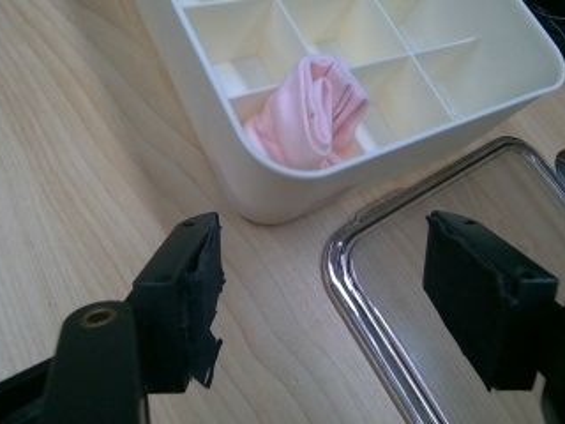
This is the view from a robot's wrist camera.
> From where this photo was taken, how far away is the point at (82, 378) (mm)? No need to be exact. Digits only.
53
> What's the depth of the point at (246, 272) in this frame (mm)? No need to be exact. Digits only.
204
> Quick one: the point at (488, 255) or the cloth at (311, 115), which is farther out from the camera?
cloth at (311, 115)
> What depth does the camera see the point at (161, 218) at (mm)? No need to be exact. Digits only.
203
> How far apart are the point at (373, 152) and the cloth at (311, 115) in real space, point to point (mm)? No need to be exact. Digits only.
36
